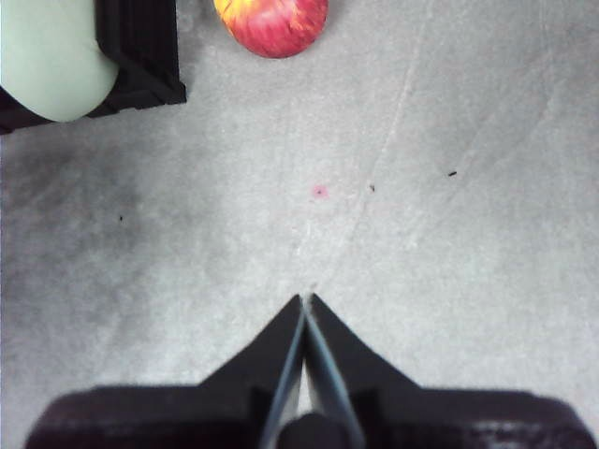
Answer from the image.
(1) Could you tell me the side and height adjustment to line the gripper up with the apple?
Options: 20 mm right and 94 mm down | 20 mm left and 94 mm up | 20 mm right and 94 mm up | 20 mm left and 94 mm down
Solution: 20 mm left and 94 mm up
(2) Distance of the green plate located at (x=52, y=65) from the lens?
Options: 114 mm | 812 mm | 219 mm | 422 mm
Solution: 219 mm
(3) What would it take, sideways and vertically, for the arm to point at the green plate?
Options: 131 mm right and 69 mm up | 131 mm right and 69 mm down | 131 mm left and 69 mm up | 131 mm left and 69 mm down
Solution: 131 mm left and 69 mm up
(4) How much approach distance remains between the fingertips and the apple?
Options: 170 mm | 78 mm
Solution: 170 mm
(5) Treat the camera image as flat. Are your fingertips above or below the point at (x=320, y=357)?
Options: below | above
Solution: above
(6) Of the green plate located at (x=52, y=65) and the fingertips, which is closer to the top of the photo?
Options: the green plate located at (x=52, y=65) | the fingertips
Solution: the green plate located at (x=52, y=65)
